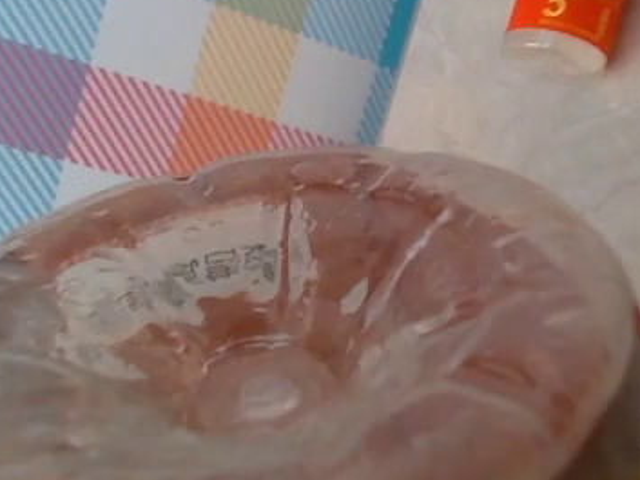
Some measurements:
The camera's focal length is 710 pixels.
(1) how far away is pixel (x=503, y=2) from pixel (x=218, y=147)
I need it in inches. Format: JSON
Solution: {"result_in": 11.9}
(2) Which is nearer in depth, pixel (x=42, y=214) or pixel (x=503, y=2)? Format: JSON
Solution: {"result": "pixel (x=503, y=2)"}
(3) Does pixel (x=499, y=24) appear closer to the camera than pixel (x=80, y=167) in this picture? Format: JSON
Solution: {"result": true}
